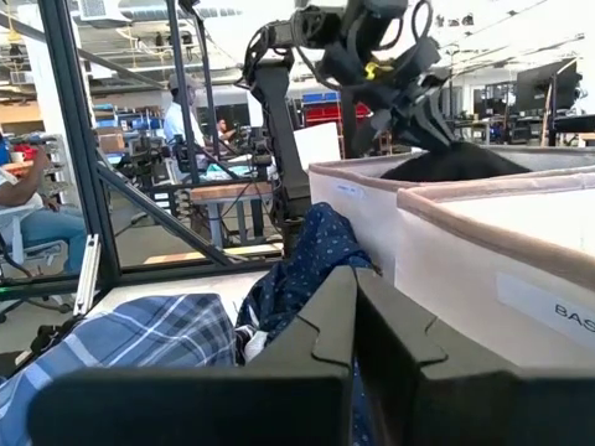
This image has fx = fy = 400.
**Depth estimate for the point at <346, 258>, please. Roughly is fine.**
approximately 0.37 meters

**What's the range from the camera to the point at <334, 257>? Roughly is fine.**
approximately 0.38 meters

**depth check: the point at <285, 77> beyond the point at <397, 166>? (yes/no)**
yes

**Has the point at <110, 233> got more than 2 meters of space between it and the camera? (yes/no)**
no

